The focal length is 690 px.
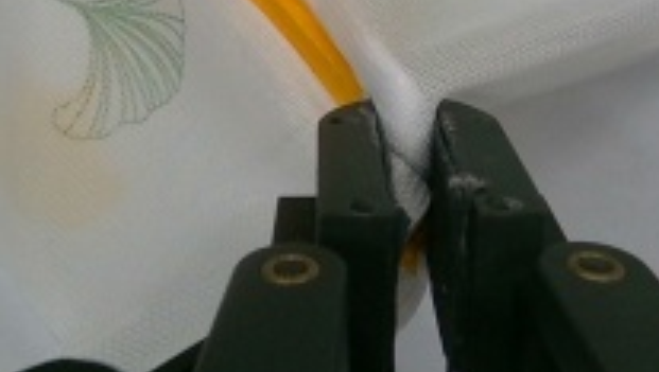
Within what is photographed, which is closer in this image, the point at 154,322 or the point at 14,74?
the point at 154,322

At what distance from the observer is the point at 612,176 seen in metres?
0.148

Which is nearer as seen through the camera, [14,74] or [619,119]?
[619,119]

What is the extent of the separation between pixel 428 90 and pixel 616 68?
6.8cm

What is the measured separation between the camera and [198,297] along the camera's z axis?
15.2 centimetres

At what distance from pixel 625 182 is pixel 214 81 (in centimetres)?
9.7

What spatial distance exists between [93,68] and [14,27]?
3.0 centimetres

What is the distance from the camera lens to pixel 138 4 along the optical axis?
17.8cm

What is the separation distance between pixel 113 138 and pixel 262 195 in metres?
0.043

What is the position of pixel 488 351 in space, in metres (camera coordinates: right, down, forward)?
(0.018, 0.019, 0.079)

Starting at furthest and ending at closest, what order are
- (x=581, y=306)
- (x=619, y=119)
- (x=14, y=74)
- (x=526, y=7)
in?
(x=14, y=74) > (x=619, y=119) > (x=526, y=7) > (x=581, y=306)

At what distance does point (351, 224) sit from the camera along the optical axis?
0.077 m

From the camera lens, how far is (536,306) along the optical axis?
70 mm

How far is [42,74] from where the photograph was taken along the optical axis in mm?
181

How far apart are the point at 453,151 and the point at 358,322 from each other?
0.026 metres

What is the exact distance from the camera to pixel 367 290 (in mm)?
79

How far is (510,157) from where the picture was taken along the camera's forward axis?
86mm

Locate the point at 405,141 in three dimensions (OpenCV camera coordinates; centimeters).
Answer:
(1.1, -0.7, 10.0)

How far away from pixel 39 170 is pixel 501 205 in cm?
13.3

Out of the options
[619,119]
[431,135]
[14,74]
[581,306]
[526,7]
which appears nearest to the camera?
[581,306]

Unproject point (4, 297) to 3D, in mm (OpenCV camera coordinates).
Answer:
(-77, 26, 171)

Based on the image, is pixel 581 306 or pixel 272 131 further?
pixel 272 131

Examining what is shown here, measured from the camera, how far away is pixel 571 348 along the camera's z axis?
6.2 centimetres
